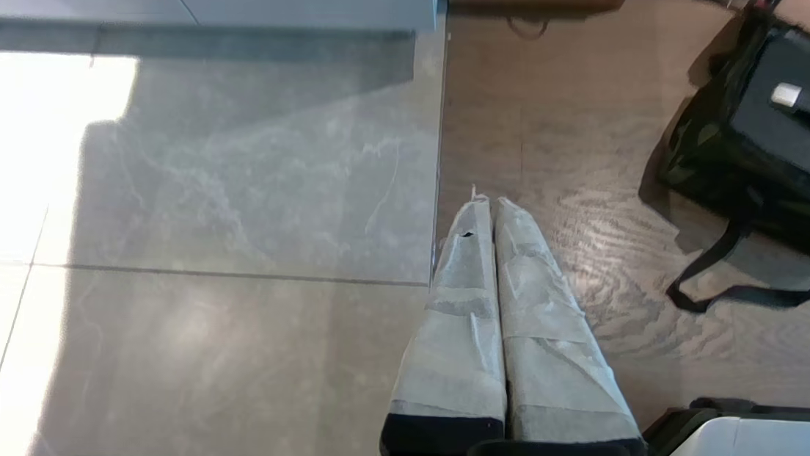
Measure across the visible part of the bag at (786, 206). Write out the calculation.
Physical span: about 39.2 cm
Edges: (786, 23), (786, 306)
Span in the image = 306 - 23 = 283 px
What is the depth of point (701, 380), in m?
0.66
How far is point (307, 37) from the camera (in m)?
0.81
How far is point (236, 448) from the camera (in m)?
0.63
